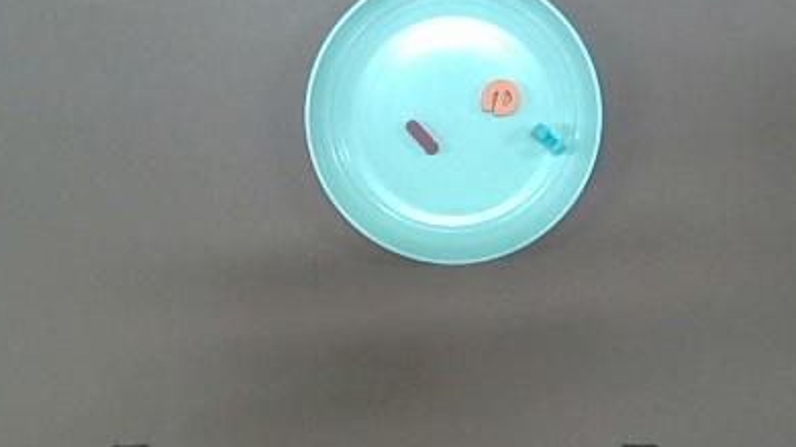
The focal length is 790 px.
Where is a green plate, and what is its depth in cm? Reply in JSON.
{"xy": [374, 207], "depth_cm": 54.0}
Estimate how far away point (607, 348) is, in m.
0.57
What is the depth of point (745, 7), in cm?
54.4
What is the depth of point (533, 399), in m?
0.57
